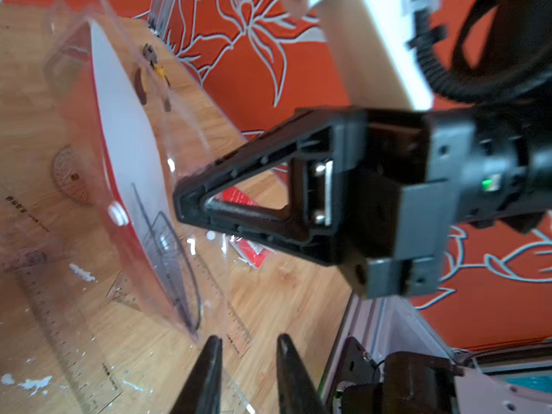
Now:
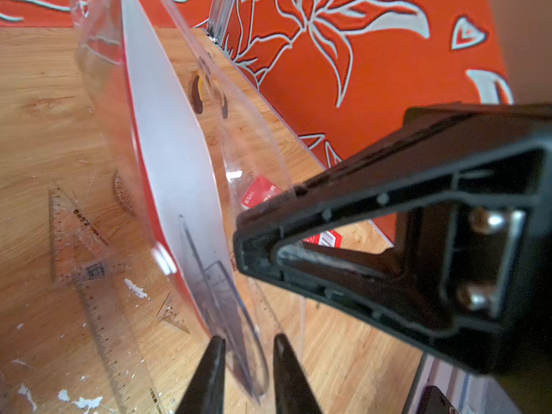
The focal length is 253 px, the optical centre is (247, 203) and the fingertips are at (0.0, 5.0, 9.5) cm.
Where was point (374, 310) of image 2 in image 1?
[268, 235]
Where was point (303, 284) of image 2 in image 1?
[224, 226]
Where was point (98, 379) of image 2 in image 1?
[45, 360]
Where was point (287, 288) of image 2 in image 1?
[212, 228]
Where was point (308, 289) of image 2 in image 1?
[227, 228]
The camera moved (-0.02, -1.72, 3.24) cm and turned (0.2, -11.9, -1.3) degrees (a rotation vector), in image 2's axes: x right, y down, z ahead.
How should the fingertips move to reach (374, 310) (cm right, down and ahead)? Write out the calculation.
Match in image 1: (268, 235)
Lens distortion: small
With the camera's turn undone = (268, 235) rotated by (-0.2, 11.9, 1.3) degrees = (322, 238)
Parallax in y = 238 − 310 = -72 px
Pixels from centre = 238 − 203 = 35 px
Depth = (focal length × move down − pixels from centre × move ahead) / parallax = (253 × (-1.72) − 35 × 3.24) / (-72) = (-435.16 − 113.4) / (-72) = -548.56 / (-72) = 7.6 cm
Right of the camera ≈ 3.8 cm
Down from the camera ≈ 3.0 cm
From the fingertips = (right, down, depth) − fingertips = (3.8, 3.0, 7.6) − (0.0, 5.0, 9.5) = (3.8, -2.0, -1.9) cm
Between the fingers? no
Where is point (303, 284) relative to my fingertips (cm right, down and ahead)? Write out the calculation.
Match in image 1: (224, 226)
Lens distortion: small
With the camera's turn undone = (224, 226) rotated by (-0.2, 11.9, 1.3) degrees = (276, 227)
Parallax in y = 227 − 284 = -57 px
Pixels from centre = 227 − 203 = 24 px
Depth = (focal length × move down − pixels from centre × move ahead) / parallax = (253 × (-1.72) − 24 × 3.24) / (-57) = (-435.16 − 77.76) / (-57) = -512.92 / (-57) = 9.0 cm
Right of the camera ≈ 2.0 cm
Down from the camera ≈ 2.7 cm
From the fingertips = (right, down, depth) − fingertips = (2.0, 2.7, 9.0) − (0.0, 5.0, 9.5) = (2.0, -2.3, -0.5) cm
Between the fingers? no
